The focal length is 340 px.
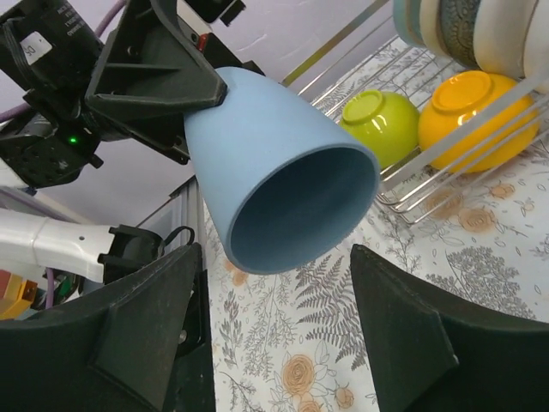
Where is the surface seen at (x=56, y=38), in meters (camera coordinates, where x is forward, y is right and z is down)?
(0.233, -0.153, -0.120)

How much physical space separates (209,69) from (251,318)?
340 mm

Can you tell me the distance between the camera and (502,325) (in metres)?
0.061

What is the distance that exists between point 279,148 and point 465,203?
294 mm

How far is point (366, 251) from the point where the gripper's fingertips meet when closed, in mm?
41

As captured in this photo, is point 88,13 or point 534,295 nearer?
point 534,295

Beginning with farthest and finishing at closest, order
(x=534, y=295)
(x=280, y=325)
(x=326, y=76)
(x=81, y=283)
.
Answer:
(x=81, y=283) > (x=326, y=76) > (x=280, y=325) > (x=534, y=295)

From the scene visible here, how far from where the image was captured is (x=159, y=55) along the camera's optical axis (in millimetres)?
188

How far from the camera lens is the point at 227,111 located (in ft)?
0.499

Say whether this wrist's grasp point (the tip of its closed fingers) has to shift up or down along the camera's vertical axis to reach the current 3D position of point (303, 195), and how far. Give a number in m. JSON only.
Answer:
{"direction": "up", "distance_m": 0.028}

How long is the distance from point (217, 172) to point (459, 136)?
216 millimetres

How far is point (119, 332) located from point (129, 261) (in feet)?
1.283

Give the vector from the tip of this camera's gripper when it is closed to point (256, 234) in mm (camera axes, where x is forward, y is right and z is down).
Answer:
(28, -8, -6)

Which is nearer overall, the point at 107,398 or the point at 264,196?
the point at 107,398

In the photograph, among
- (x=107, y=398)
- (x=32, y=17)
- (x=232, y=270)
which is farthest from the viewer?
(x=232, y=270)

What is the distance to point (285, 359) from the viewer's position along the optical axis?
1.208 ft

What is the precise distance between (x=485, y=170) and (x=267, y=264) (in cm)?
30.1

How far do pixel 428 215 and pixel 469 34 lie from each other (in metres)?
0.180

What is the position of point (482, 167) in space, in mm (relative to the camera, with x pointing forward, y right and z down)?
(319, 199, -40)

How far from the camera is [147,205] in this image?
0.791 meters

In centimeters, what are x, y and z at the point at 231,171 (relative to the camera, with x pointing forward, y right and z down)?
(13.5, -1.7, -1.5)

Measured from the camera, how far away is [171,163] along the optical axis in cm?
73.5

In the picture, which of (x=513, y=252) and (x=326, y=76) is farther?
(x=326, y=76)

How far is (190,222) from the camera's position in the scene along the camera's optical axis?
0.672 m

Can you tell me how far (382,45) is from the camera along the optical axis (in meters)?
0.640

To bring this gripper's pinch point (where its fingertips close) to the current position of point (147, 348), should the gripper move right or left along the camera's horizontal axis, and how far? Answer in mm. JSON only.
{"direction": "left", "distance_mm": 35}

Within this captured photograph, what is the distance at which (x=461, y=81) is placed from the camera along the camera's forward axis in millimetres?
327
